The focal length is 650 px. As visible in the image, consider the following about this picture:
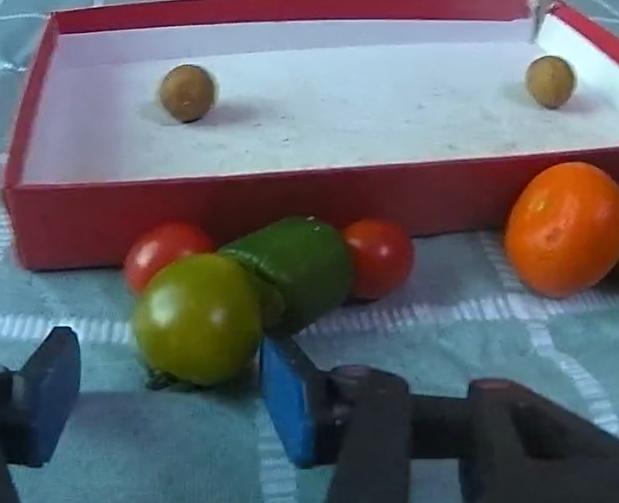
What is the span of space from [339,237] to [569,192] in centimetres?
7.8

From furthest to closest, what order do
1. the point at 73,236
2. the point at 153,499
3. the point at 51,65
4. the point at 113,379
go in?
the point at 51,65 → the point at 73,236 → the point at 113,379 → the point at 153,499

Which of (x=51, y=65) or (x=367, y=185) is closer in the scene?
(x=367, y=185)

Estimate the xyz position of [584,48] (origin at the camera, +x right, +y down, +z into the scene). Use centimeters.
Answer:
(17.6, -11.8, 36.4)

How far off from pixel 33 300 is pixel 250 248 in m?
0.07

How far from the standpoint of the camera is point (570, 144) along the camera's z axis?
30.2cm

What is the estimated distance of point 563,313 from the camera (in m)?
0.21

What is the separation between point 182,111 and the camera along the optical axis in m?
0.28

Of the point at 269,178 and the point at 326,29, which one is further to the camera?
the point at 326,29

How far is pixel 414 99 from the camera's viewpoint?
32.4cm

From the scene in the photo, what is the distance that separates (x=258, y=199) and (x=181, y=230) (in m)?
0.03

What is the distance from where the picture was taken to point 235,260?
0.17m

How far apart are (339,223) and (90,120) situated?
14.1 centimetres

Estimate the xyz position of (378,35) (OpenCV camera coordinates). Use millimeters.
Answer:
(45, -130, 381)

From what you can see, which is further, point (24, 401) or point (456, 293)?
point (456, 293)

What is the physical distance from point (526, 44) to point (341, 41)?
0.437 feet

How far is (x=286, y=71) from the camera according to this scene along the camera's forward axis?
0.34 m

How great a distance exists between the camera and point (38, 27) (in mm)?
395

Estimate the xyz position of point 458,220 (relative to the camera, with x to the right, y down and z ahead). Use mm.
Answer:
(54, -10, 230)

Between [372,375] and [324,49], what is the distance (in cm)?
29.8

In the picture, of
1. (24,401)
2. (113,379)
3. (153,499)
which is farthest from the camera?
(113,379)

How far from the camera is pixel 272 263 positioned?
0.18m

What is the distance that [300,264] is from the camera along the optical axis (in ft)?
0.58
